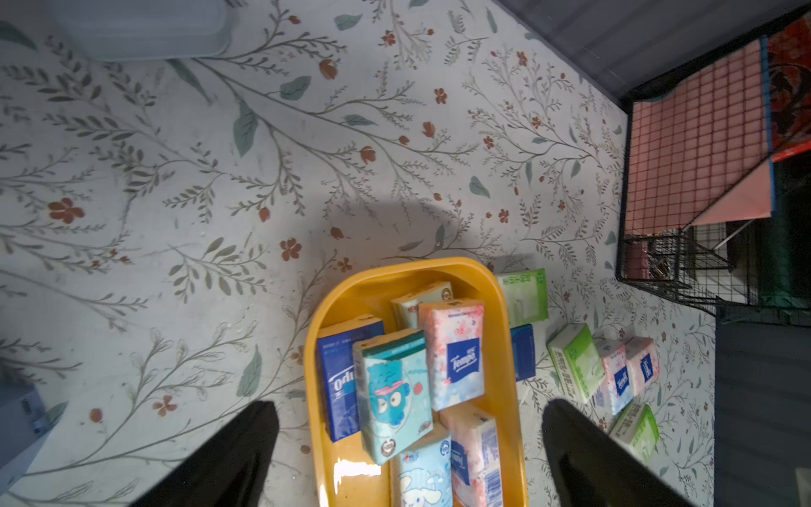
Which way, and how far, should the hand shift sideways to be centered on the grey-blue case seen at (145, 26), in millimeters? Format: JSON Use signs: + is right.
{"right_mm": -152}
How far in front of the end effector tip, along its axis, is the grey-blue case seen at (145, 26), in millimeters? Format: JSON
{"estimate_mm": 144}
